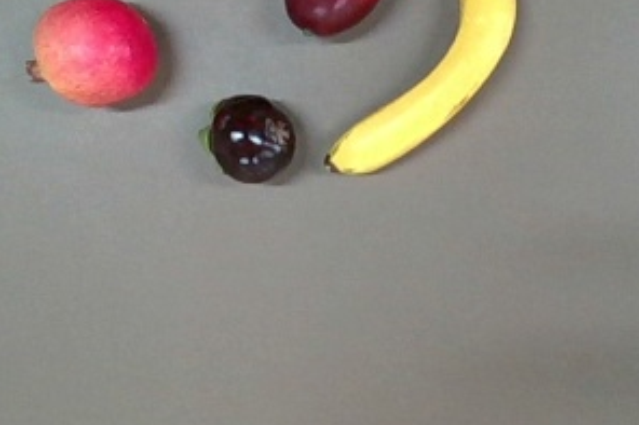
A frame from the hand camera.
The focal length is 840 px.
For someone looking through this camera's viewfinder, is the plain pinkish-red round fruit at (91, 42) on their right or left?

Left

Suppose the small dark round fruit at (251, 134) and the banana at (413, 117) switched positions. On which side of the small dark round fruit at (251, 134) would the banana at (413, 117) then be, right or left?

Left

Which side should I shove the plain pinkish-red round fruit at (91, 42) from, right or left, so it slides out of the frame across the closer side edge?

Right

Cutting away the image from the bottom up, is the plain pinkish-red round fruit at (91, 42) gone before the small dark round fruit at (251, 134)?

No

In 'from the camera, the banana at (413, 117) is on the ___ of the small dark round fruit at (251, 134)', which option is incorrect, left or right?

Left

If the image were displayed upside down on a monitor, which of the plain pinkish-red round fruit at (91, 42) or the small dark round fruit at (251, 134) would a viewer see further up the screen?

The small dark round fruit

